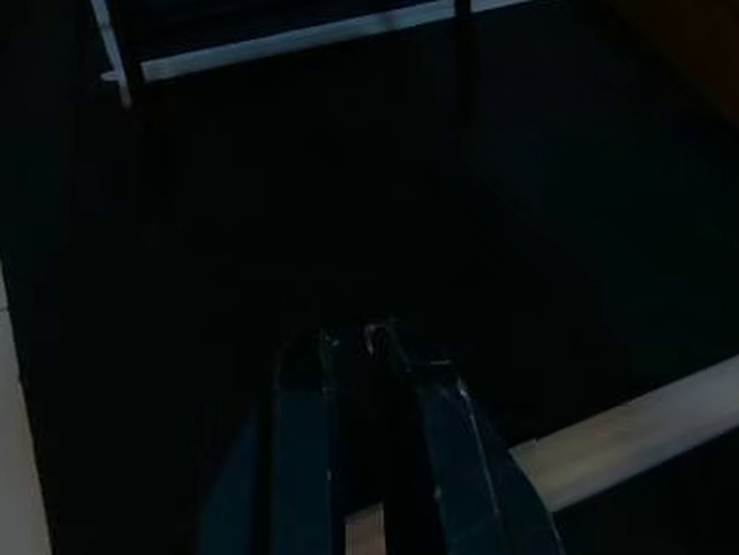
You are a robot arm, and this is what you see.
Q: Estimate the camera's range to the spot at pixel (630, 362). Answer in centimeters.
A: 81.8 centimeters
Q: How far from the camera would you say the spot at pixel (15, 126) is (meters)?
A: 0.864 meters
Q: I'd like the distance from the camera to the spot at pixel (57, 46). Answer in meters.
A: 0.928 meters
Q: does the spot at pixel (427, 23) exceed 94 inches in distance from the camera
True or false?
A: false
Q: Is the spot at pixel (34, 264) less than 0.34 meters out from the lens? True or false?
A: false
